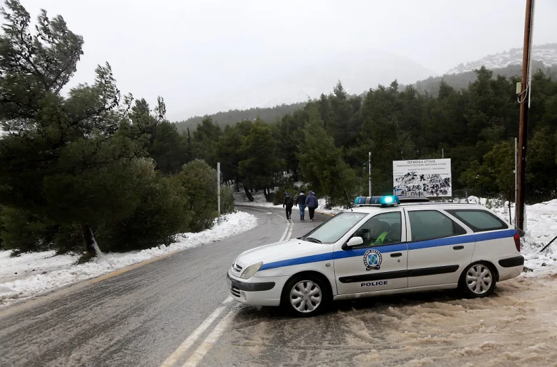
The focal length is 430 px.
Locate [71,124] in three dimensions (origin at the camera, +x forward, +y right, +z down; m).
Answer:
(12.20, -5.93, -1.70)

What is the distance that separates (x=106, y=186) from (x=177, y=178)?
12.7 meters

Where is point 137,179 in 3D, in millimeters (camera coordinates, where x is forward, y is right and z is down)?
(13469, -4453, -135)

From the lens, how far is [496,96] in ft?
164

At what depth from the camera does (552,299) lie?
6.28m

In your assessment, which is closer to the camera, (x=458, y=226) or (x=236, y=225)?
(x=458, y=226)

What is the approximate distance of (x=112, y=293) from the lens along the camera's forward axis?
7906mm

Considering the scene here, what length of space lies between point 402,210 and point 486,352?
8.56 ft

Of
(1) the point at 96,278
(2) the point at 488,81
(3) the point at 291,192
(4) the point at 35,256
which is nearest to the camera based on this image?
(1) the point at 96,278

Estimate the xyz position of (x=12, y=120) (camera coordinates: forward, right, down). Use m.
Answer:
(11.90, -7.46, -1.77)

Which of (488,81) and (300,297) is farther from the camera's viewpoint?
(488,81)

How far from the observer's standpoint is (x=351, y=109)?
70.4m

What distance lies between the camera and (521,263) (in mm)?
6906

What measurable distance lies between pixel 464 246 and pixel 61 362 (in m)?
5.67

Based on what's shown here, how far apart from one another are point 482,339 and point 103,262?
9.84m

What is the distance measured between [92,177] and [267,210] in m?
38.4

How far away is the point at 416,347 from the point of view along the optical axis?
4.66 metres

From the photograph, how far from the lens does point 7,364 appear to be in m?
4.49

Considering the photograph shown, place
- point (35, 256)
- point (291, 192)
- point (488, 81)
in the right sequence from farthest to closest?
point (291, 192), point (488, 81), point (35, 256)

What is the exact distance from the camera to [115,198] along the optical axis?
40.2 feet

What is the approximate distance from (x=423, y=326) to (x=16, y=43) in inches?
512

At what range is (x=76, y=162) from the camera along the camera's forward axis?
11.6 metres

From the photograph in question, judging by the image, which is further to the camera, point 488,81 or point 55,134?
point 488,81
